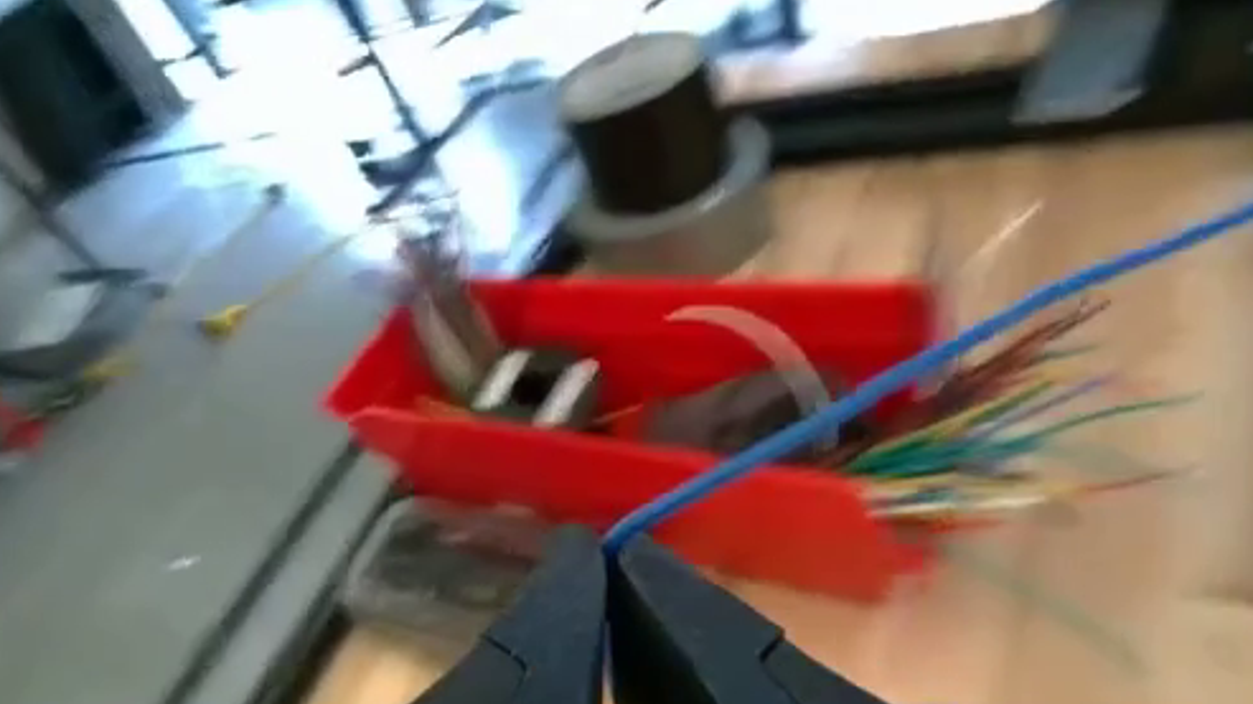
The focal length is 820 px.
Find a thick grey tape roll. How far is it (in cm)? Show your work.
Position in the image: (695, 240)
Endpoints: (590, 260), (767, 181)
Size in pixels = √((767 - 590)² + (260 - 181)²) = 194 px
Real size ≈ 12.4 cm
Distance from the camera = focal length × real size / size in pixels = 820 × 12.4 / 194 = 52.4 cm
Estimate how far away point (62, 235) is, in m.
3.174
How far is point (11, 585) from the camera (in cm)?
213.2
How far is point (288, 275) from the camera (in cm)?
277.1
